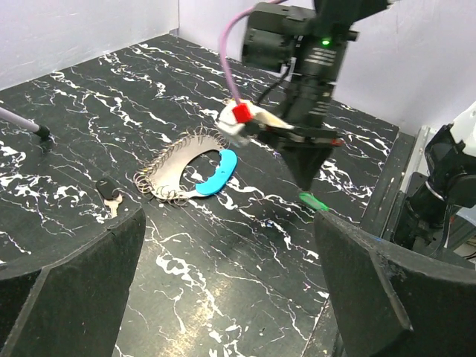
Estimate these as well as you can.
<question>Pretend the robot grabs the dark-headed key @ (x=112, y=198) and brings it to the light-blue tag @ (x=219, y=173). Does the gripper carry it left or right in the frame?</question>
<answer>right</answer>
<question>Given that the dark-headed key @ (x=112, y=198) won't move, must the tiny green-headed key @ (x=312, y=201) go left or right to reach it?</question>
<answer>left</answer>
